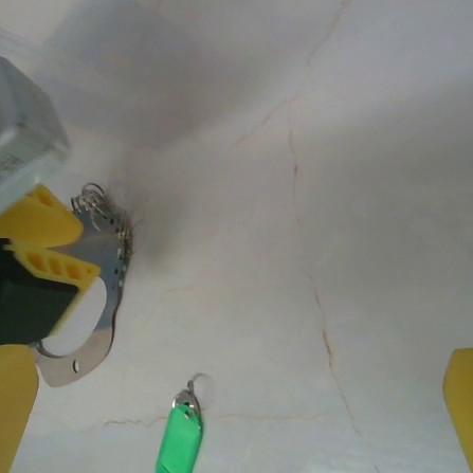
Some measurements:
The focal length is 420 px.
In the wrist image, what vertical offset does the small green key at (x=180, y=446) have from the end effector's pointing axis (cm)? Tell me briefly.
12.0 centimeters down relative to the gripper axis.

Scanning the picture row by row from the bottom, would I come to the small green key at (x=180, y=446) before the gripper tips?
Yes.

